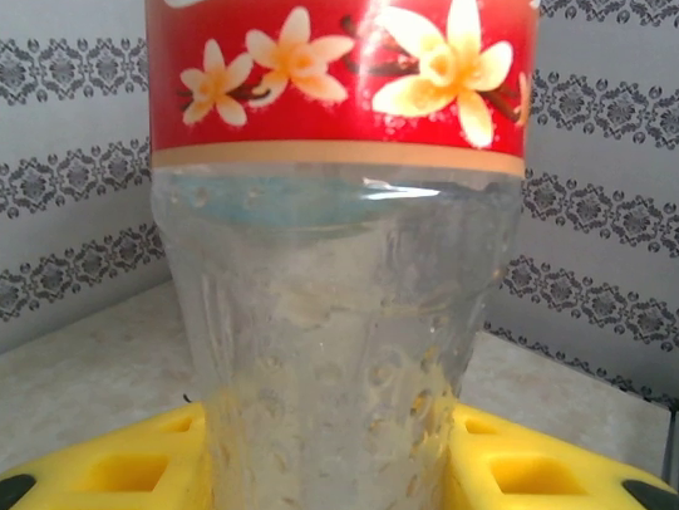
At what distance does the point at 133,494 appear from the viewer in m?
0.060

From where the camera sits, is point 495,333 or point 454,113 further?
point 495,333

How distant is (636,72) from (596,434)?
1.439 ft

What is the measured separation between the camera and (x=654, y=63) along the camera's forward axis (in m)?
0.593

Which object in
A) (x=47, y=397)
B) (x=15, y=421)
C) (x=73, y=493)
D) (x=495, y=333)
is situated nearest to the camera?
(x=73, y=493)

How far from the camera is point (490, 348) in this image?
2.372ft

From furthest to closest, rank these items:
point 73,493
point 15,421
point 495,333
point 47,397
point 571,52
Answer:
1. point 495,333
2. point 571,52
3. point 47,397
4. point 15,421
5. point 73,493

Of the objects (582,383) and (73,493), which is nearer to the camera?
(73,493)

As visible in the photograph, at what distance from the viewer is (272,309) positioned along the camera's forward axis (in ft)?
0.199

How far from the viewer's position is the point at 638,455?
57.1 cm

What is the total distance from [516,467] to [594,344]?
2.522ft

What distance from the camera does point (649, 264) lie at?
66.9 centimetres

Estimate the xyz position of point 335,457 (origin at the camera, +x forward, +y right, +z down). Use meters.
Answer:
(0.064, -0.001, 0.026)

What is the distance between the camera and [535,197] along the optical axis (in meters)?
0.726

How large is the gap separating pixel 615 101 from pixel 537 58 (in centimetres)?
11.3

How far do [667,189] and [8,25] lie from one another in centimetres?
80.0

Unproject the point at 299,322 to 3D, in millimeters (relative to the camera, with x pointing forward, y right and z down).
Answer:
(60, -5, 8)

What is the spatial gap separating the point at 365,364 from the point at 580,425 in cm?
64.2

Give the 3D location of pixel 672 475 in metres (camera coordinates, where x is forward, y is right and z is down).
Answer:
(0.552, 0.363, 0.241)

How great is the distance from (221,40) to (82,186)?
68.0 centimetres

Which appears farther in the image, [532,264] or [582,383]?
[532,264]

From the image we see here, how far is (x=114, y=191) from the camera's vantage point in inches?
27.23

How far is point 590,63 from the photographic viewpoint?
0.630 m
